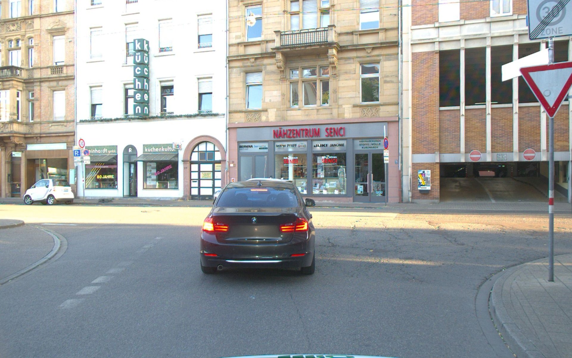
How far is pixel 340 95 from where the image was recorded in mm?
28107

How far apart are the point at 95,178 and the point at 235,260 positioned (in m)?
30.6

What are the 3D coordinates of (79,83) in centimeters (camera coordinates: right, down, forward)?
(-1494, -623, 3394)

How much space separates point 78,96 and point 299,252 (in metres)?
31.8

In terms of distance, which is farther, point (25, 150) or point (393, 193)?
point (25, 150)

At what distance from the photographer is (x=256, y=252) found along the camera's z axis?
6650 mm

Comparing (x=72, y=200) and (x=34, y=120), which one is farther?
(x=34, y=120)

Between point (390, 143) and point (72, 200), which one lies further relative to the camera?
point (72, 200)

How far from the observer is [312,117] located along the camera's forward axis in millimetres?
28676

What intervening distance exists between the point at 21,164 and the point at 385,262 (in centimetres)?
3457

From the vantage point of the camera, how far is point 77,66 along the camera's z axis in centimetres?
3389

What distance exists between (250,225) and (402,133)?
21.6 meters

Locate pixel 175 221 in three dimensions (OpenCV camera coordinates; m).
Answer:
(-3.87, 1.46, 16.14)

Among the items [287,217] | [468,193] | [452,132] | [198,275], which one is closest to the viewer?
[287,217]

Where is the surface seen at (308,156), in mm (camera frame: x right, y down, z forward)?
(1072, -1130, 28643)

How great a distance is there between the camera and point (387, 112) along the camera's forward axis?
27.3m

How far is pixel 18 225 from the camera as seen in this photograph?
1548 cm

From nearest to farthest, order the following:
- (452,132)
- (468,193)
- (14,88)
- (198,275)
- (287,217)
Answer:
(287,217), (198,275), (452,132), (468,193), (14,88)

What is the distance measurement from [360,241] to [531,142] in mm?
18268

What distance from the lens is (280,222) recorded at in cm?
680

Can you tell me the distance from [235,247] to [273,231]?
0.57 m

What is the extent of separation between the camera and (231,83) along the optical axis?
99.3ft

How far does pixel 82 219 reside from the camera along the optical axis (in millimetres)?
17793
